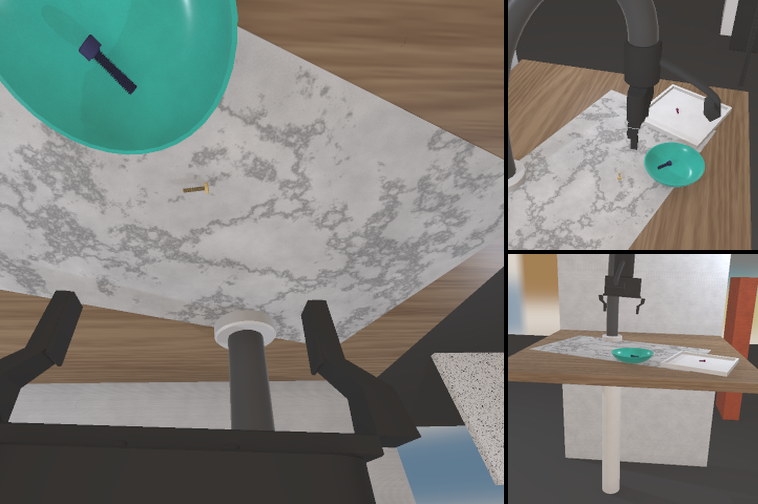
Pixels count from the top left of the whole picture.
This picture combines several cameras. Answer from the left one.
Relative to the camera, the bolt near x=198, y=189 sits at a depth of 266 mm.
The spot at x=203, y=425 lies at roughly 596 mm from the camera.
The estimated depth of the bowl near x=136, y=40 from the camera is 183 mm.
The camera is separated from the spot at x=98, y=18 by 172 mm.
The spot at x=128, y=345 has a depth from the camera of 485 mm.
The estimated distance from the bolt near x=198, y=189 to the bowl near x=136, y=40 is 115 mm.
